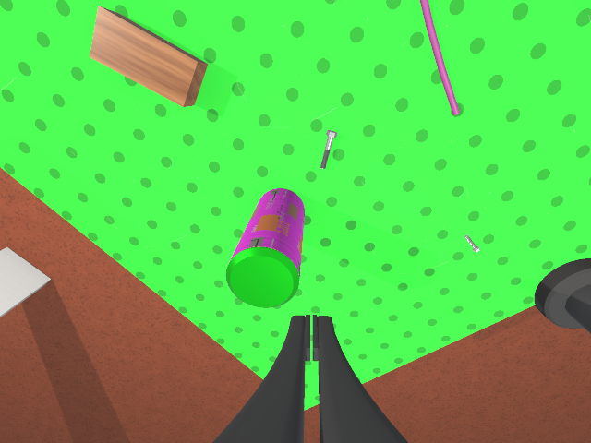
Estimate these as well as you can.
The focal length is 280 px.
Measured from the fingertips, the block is 25.2 cm away.
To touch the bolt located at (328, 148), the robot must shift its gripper 1.6 cm to the right, 4.0 cm up and 18.8 cm forward.
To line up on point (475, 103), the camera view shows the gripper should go up.
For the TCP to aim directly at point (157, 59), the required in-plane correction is 13.3 cm to the left and 11.5 cm up.
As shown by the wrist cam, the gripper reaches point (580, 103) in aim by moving up.
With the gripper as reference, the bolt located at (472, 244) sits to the right.
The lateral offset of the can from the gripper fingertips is 2.8 cm to the left.
